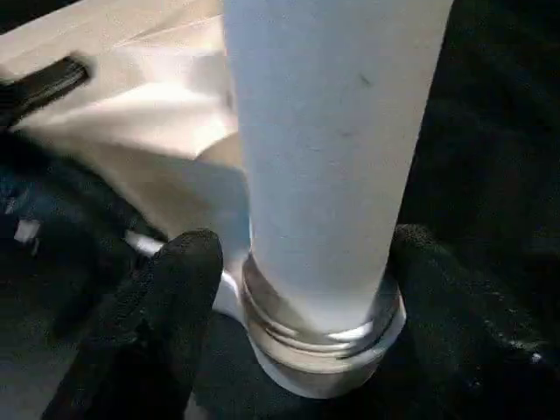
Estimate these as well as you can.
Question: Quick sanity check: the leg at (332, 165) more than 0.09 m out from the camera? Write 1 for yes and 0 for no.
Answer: 0

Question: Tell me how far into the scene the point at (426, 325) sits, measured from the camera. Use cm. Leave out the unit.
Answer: 8.0

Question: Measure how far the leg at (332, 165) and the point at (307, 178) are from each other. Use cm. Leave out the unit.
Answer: 0.5

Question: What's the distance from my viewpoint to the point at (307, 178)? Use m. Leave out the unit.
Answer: 0.065

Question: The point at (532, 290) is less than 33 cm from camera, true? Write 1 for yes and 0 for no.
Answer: 1

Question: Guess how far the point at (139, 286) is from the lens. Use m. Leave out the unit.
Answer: 0.074

